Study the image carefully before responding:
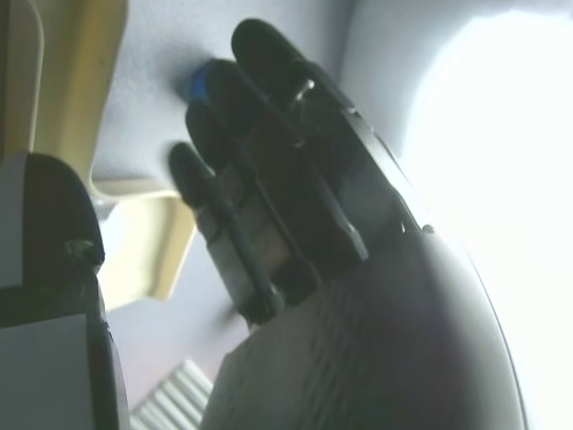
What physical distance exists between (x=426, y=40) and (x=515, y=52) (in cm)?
5.7

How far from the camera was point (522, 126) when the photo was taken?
22.9 cm

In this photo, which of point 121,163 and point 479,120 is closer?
point 121,163

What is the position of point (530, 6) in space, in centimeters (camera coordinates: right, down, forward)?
(13.0, -11.1, 18.8)

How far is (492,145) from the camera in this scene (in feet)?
0.83

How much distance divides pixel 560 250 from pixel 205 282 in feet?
0.97

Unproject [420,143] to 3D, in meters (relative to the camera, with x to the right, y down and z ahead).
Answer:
(0.111, -0.059, 0.292)

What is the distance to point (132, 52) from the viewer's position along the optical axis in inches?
6.23

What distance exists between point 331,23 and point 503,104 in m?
0.13

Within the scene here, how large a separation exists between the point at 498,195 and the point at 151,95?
0.835 ft

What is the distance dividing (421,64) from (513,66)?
6.1 centimetres

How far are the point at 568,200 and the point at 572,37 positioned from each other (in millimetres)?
110

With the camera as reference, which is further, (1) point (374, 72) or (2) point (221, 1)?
(1) point (374, 72)

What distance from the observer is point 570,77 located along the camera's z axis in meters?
0.19

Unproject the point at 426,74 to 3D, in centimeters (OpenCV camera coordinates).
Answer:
(10.1, -10.0, 25.5)

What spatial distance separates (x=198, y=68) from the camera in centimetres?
18.8

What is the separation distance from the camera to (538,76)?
0.20 metres

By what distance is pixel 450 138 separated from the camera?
27.0 cm

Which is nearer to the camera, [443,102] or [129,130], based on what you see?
[129,130]

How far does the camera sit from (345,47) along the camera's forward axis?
0.943 ft

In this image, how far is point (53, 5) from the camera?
125mm
